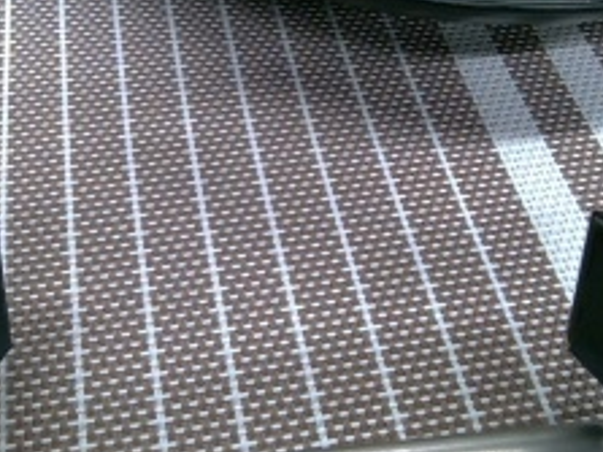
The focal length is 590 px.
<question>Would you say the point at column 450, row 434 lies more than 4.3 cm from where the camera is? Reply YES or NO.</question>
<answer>YES</answer>
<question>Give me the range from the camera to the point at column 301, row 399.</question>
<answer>10.0 cm</answer>
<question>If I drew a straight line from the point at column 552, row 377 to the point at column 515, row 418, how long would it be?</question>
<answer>1.0 cm</answer>
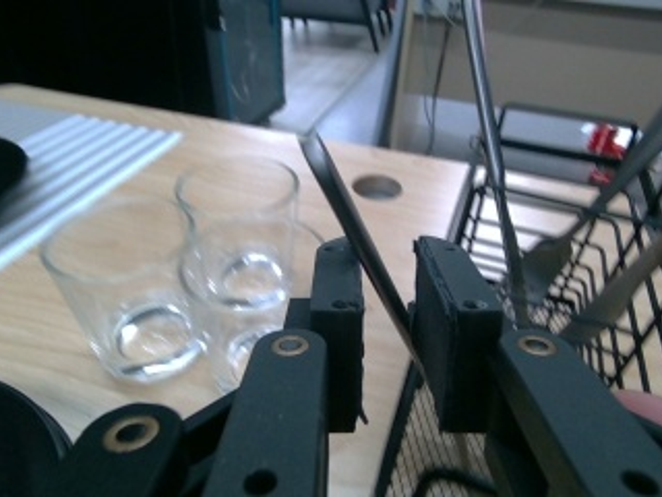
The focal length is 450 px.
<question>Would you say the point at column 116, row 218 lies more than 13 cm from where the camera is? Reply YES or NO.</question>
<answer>YES</answer>
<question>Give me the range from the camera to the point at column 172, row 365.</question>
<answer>26.1 cm</answer>
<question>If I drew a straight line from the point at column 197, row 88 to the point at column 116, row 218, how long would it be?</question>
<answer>138.0 cm</answer>
